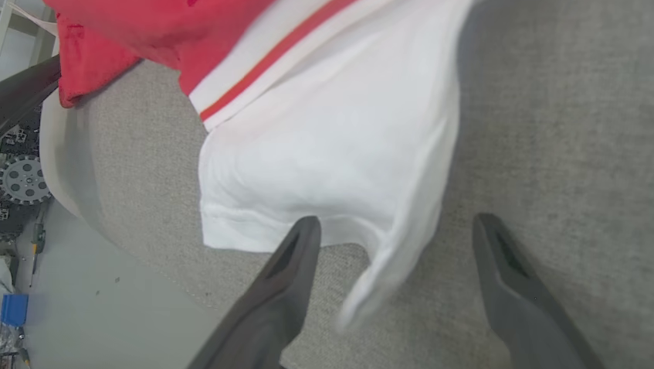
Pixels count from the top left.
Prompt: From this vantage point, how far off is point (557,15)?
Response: 7.2 centimetres

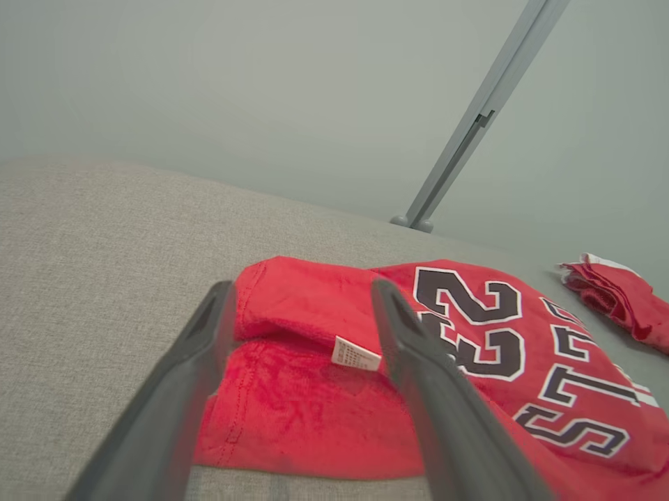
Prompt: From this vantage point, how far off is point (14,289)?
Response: 20.9 centimetres

